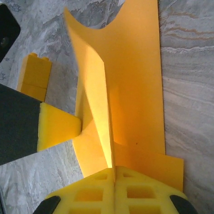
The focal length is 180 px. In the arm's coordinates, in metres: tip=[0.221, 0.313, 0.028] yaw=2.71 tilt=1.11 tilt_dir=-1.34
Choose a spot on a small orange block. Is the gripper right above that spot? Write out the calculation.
Small orange block: at (35, 77)
Where the gripper would land: (132, 176)
Error right in the picture ≈ -0.147 m
Error up in the picture ≈ 0.123 m
Picture right, in the arm's axes = (cos(yaw), sin(yaw)) = (cos(2.71), sin(2.71)) = (-0.908, 0.418)
Picture up, in the arm's axes = (-sin(yaw), cos(yaw)) = (-0.418, -0.908)
Move = error right × picture right + error up × picture up = -0.147 × (-0.908, 0.418) + 0.123 × (-0.418, -0.908) = (0.082, -0.173) m
New position = tip + move = (0.221, 0.313) + (0.082, -0.173) = (0.303, 0.140) m
Length of the move = √(0.082² + (-0.173)²) = 0.191 m
Lined up (within 0.02 m)? 0.191 ≥ 0.02, so no
